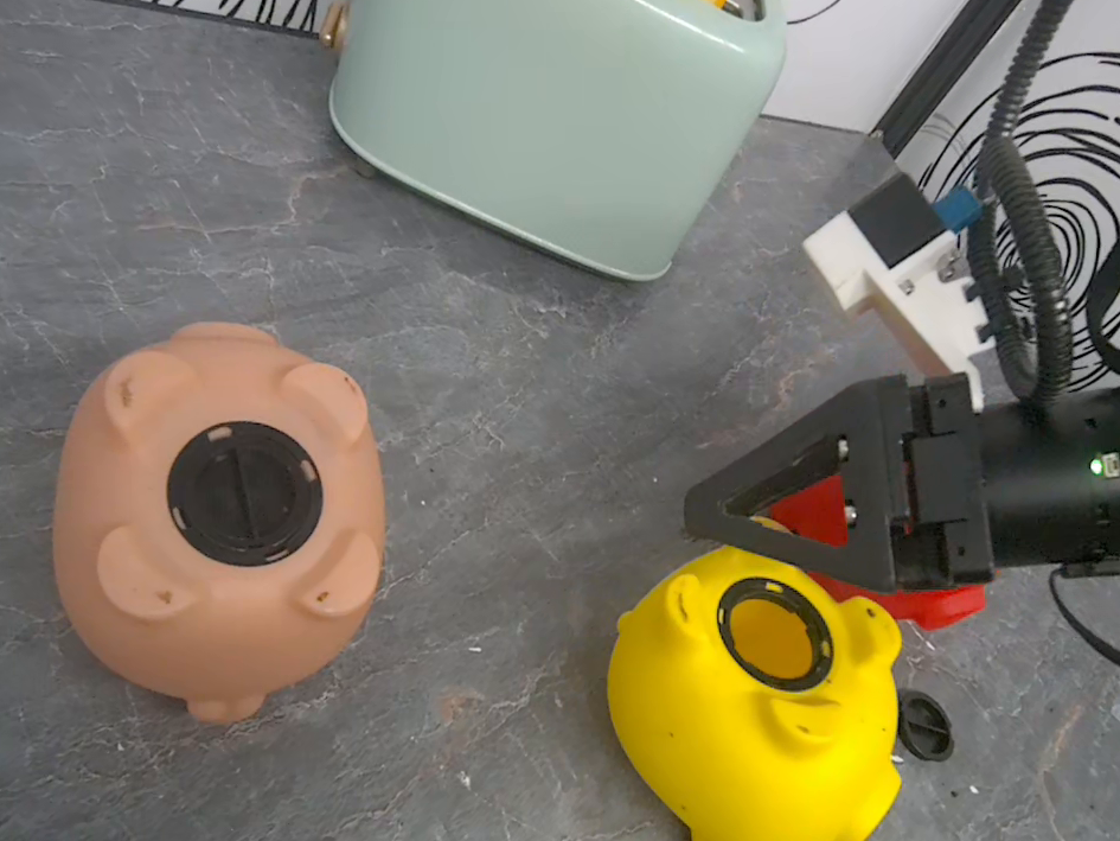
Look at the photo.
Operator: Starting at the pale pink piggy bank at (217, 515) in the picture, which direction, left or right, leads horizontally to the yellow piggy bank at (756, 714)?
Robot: right
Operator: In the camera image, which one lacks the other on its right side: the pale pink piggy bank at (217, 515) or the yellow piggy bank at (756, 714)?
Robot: the yellow piggy bank
